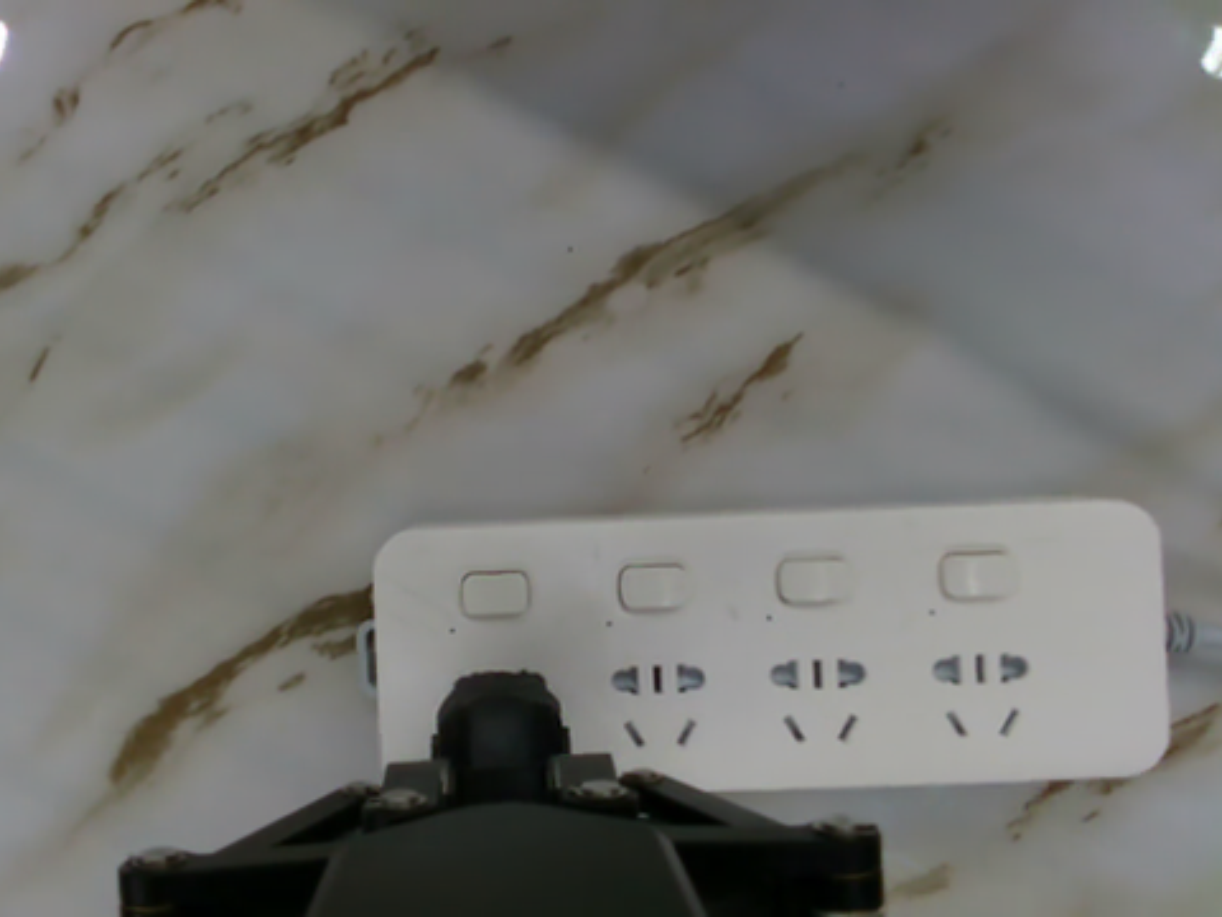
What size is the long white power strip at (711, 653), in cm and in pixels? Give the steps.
True size ~ 17.7 cm
Endpoints: (378, 666), (1162, 636)
Size in pixels = sqrt((1162 - 378)**2 + (666 - 636)**2) = 785 px
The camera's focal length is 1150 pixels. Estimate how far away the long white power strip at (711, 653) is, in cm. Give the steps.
Depth = focal length * true size / size in pixels = 1150 * 17.7 / 785 = 25.9 cm
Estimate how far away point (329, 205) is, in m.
0.332
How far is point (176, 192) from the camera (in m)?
0.332
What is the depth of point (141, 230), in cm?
33.3
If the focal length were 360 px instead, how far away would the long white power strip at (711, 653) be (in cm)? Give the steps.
Depth = focal length * true size / size in pixels = 360 * 17.7 / 785 = 8.1 cm
